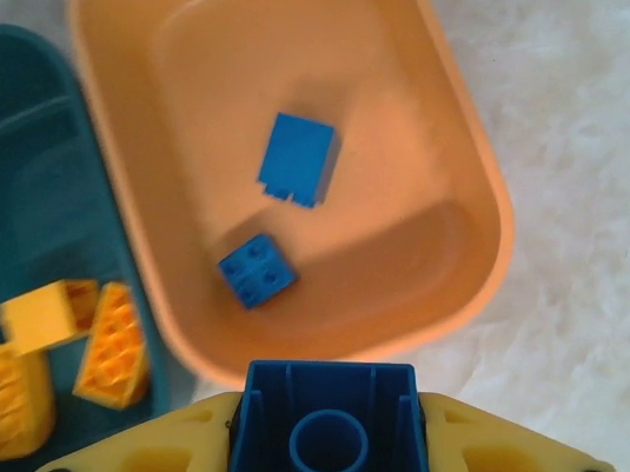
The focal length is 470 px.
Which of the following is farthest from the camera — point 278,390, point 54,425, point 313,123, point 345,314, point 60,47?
point 60,47

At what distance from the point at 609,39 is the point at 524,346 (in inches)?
6.91

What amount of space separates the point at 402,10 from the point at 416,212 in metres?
0.10

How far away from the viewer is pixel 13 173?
306 mm

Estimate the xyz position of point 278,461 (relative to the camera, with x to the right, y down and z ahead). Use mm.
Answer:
(-6, 40, 80)

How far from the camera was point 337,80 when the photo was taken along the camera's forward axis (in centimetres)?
27.2

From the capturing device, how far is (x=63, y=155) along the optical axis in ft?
0.99

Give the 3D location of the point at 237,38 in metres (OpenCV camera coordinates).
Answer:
(-0.047, -0.120, 0.283)

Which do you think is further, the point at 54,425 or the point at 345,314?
the point at 54,425

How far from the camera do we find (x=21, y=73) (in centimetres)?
26.9

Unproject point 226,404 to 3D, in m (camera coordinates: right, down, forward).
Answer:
(-0.016, 0.030, 0.083)

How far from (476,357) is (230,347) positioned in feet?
0.43

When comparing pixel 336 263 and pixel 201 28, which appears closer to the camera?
pixel 336 263

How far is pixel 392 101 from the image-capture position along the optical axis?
10.43 inches

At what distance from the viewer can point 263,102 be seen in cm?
27.8

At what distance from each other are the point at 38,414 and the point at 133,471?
0.26 metres

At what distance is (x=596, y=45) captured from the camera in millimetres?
252

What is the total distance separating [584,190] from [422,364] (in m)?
0.13

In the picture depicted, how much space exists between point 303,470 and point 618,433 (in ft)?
0.79

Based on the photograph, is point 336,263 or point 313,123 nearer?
point 313,123

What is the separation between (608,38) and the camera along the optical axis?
0.25m

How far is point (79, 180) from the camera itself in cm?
29.7

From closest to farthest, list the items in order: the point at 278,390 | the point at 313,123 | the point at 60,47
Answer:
the point at 278,390
the point at 313,123
the point at 60,47
